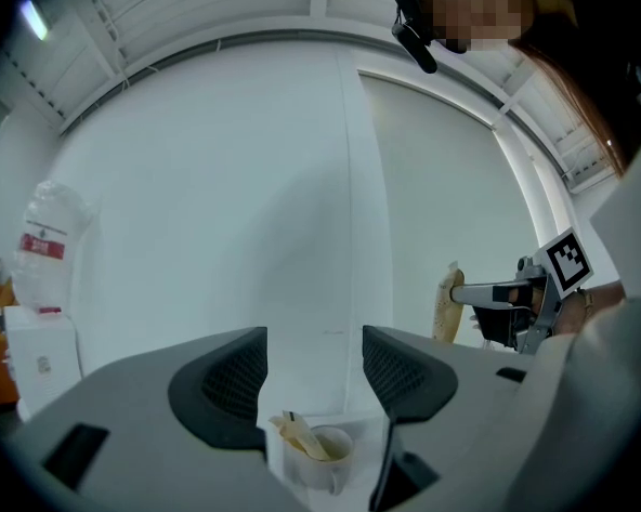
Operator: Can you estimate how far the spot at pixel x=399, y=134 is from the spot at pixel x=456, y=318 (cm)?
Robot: Around 94 cm.
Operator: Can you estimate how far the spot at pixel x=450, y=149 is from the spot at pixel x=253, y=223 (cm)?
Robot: Around 121 cm.
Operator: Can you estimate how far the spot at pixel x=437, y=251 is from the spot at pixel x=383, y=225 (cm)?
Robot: Around 39 cm.
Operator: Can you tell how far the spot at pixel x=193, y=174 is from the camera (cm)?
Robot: Around 38 cm.
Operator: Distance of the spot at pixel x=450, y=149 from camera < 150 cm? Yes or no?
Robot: Yes.
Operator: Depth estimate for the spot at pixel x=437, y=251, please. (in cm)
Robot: Around 60 cm.
